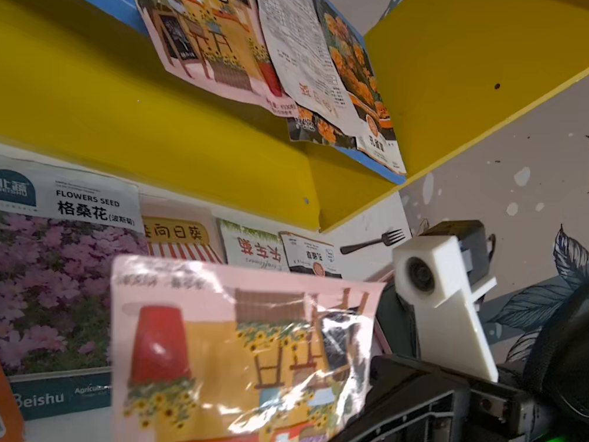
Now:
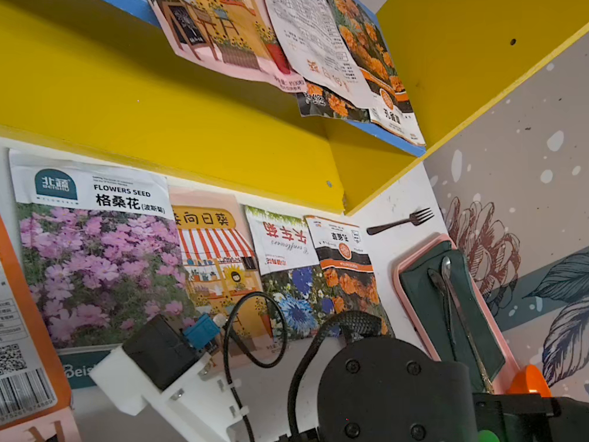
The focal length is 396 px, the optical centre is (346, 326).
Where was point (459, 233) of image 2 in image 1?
hidden
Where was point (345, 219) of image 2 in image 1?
[320, 237]
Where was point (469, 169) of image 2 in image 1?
[440, 193]
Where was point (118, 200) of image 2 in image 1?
[83, 208]
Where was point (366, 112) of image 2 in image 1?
[353, 139]
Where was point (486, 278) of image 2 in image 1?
hidden
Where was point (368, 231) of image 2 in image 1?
[341, 250]
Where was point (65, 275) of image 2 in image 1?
[18, 291]
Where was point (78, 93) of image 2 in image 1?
[43, 86]
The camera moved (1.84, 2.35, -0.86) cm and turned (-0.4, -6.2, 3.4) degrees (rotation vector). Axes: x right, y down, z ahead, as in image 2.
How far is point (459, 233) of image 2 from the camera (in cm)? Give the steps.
In image 1: hidden, so can't triangulate
Estimated depth ≈ 90.6 cm
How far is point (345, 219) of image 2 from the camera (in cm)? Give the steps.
In image 1: (320, 237)
Lens distortion: small, but non-square pixels can throw off triangulation
Estimated depth ≈ 57.7 cm
